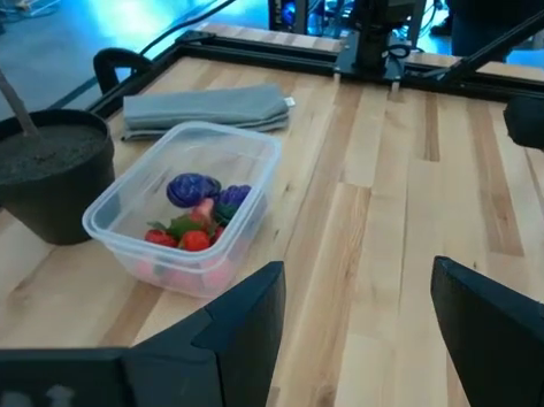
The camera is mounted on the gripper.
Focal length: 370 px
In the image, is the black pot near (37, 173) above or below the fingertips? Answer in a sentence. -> The black pot near (37, 173) appears above the fingertips in the image.
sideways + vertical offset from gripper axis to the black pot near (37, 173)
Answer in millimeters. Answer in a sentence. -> To center the black pot near (37, 173) on the tool axis, the gripper moves 269 millimeters to the left and 27 millimeters down.
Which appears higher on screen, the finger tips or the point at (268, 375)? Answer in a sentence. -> The finger tips are higher in the frame.
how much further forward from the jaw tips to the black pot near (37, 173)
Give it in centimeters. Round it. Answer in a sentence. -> To be level with the black pot near (37, 173), the gripper must still advance 23 centimeters.
